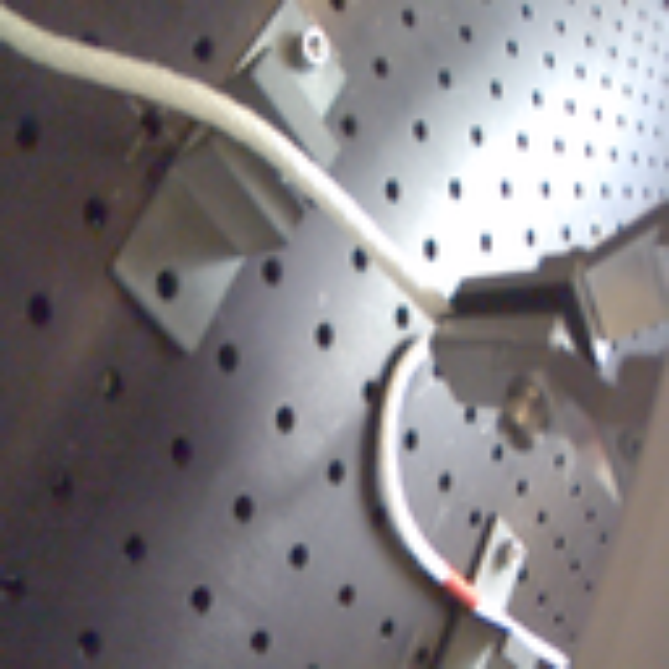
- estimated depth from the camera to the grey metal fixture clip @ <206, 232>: 15 centimeters
